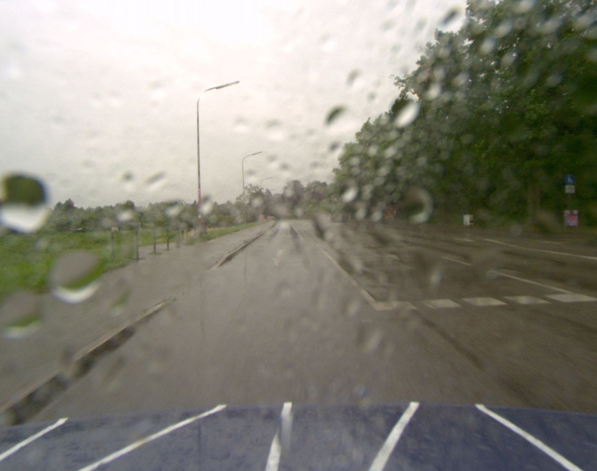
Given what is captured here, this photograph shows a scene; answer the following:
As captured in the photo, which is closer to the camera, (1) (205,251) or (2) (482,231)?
(1) (205,251)

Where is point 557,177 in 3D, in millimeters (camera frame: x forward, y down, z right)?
(26045, -4049, 17672)

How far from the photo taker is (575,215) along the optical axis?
69.7ft

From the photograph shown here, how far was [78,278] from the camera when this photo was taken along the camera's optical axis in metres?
8.35

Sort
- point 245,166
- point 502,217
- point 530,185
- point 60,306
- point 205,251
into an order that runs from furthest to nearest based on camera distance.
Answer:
point 245,166 → point 502,217 → point 530,185 → point 205,251 → point 60,306

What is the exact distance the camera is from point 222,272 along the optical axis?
10.9 m

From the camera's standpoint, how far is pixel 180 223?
190 ft

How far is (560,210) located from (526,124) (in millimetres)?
9394

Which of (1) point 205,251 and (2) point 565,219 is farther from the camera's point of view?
(2) point 565,219

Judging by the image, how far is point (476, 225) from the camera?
32.5m

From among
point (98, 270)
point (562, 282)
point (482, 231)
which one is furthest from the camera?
point (482, 231)

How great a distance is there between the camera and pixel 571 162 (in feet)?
71.3

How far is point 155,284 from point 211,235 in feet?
48.2

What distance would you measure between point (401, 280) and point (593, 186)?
21.6m

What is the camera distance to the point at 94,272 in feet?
30.1

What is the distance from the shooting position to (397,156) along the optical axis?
37514mm

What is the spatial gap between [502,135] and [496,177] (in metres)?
8.47

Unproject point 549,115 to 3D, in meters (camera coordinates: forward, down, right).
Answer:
(19.75, -6.32, 13.13)

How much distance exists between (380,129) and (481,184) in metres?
11.7

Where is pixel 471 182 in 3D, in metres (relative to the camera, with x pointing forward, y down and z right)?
(34.50, -4.93, 15.74)

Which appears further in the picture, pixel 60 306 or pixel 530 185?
pixel 530 185

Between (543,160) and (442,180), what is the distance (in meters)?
11.8

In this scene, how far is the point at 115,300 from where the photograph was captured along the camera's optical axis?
283 inches
